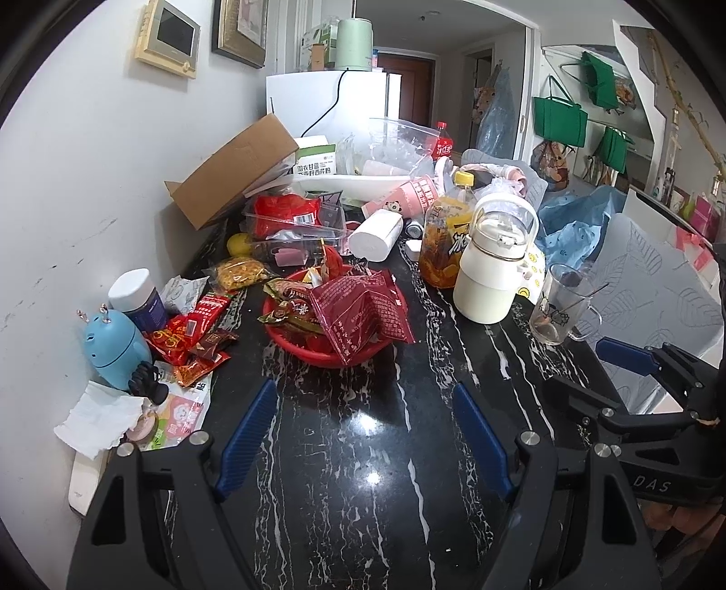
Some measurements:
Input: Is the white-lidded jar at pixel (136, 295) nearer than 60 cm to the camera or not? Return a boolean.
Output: True
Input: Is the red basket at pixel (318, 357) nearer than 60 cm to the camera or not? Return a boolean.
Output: True
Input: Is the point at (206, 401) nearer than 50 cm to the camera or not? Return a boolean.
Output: True
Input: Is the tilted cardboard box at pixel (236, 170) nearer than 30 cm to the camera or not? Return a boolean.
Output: False
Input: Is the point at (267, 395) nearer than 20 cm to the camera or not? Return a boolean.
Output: True
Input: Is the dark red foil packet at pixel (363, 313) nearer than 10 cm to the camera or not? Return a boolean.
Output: False
